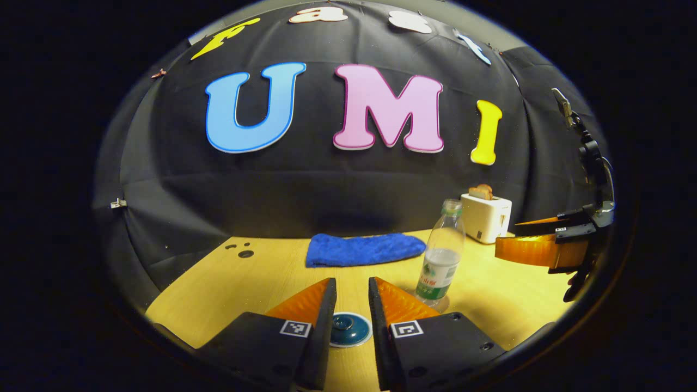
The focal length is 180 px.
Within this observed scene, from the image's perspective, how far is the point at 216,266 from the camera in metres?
0.347

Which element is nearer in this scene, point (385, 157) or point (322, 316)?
point (322, 316)

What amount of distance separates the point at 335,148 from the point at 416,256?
40.5 centimetres

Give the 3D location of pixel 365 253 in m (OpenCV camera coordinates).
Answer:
(0.045, 0.175, 0.450)

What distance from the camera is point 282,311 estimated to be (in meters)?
0.076

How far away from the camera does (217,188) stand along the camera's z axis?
435mm

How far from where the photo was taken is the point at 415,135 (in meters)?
0.448

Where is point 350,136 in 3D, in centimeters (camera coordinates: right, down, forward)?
(0.6, -18.7, 43.4)

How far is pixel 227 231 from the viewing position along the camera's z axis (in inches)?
20.67

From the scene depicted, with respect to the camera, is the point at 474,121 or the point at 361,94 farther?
the point at 474,121

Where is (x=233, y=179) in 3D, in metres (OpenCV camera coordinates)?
(-0.343, -0.063, 0.432)

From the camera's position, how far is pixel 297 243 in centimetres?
54.6

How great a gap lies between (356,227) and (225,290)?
1.447 feet

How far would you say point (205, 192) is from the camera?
43.0 cm

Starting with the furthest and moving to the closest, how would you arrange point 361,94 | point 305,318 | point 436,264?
point 361,94, point 436,264, point 305,318

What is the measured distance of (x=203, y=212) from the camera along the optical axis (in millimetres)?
461

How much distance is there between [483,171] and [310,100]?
655 mm

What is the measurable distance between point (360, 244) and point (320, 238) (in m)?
0.128

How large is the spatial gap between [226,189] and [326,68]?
0.512 m

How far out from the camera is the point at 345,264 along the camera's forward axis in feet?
1.348

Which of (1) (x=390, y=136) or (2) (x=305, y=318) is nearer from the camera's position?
(2) (x=305, y=318)

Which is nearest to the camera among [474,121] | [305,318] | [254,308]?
[305,318]

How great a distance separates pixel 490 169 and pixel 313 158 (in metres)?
0.658
